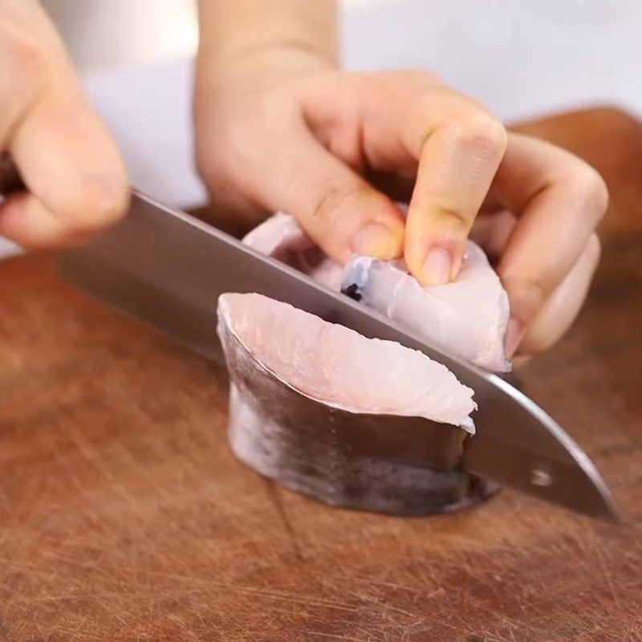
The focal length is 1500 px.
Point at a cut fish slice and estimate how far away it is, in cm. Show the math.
Location: (402, 295)
Edge pixels: (250, 233), (505, 331)
Span in the image = sqrt((505 - 250)**2 + (331 - 233)**2) = 273 px
Actual span ~ 8.3 cm
Depth = focal length * actual span / span in the image = 1500 * 8.3 / 273 = 45.6 cm
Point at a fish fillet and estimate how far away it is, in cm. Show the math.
Location: (343, 363)
Edge pixels: (218, 315), (473, 409)
Span in the image = sqrt((473 - 218)**2 + (409 - 315)**2) = 272 px
Actual span ~ 8.0 cm
Depth = focal length * actual span / span in the image = 1500 * 8.0 / 272 = 44.1 cm
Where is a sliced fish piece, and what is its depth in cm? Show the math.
Location: (343, 412)
Edge pixels: (218, 332), (488, 496)
Span in the image = sqrt((488 - 218)**2 + (496 - 332)**2) = 316 px
Actual span ~ 9.5 cm
Depth = focal length * actual span / span in the image = 1500 * 9.5 / 316 = 45.1 cm
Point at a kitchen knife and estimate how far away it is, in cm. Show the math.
Location: (218, 263)
Edge pixels: (102, 235), (607, 488)
Span in the image = sqrt((607 - 102)**2 + (488 - 235)**2) = 565 px
Actual span ~ 17.4 cm
Depth = focal length * actual span / span in the image = 1500 * 17.4 / 565 = 46.2 cm
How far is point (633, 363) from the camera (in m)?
0.54
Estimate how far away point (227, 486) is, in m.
0.49
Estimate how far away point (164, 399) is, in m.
0.53
